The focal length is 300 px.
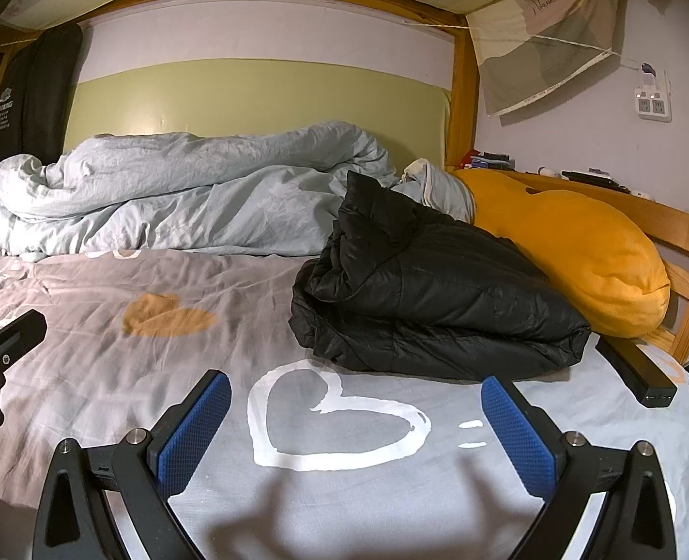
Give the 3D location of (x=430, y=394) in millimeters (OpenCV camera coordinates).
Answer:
(71, 95, 227)

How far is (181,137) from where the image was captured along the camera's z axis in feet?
1.927

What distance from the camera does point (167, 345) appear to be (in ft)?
0.873

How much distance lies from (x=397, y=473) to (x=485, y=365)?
0.124m

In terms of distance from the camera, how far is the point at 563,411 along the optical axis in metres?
0.193

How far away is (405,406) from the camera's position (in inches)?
8.40

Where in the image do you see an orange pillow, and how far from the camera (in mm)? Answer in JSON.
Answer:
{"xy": [574, 249], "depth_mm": 336}

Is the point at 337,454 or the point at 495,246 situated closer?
the point at 337,454

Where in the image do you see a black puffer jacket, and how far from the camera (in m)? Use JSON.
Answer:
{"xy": [433, 298], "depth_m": 0.223}

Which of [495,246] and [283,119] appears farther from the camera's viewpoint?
[283,119]

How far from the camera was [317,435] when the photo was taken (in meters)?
0.182

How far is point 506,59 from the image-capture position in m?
0.635

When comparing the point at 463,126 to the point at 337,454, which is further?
the point at 463,126

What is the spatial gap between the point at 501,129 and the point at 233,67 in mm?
938

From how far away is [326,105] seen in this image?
87.3 cm

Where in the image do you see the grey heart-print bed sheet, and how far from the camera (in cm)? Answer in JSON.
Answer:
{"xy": [307, 511], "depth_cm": 12.6}

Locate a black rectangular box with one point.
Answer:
[639,370]

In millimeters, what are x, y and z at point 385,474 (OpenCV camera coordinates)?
(24, 119, 153)

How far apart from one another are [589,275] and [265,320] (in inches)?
17.00

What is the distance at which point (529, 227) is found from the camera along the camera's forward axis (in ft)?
1.423

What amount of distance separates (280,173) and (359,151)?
13.19 inches
